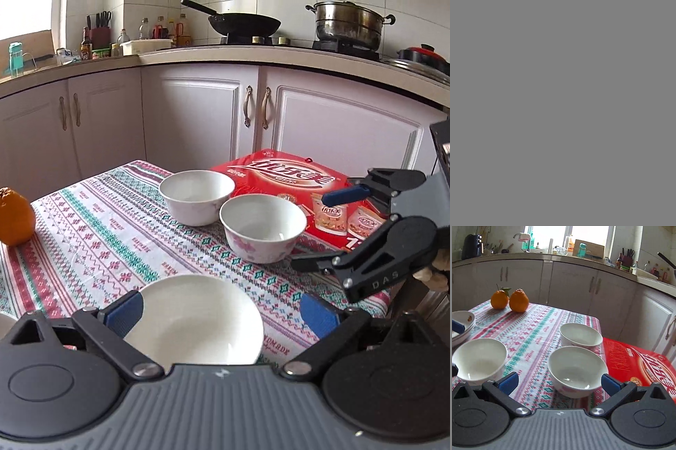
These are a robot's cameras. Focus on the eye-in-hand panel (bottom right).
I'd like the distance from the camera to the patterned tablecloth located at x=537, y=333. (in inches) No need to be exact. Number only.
15
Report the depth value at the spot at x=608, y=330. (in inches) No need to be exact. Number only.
48
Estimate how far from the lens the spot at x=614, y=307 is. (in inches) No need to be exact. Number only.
43
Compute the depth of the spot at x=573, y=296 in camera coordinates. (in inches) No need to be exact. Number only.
43
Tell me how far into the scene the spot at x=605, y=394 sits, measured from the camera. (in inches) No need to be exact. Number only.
9
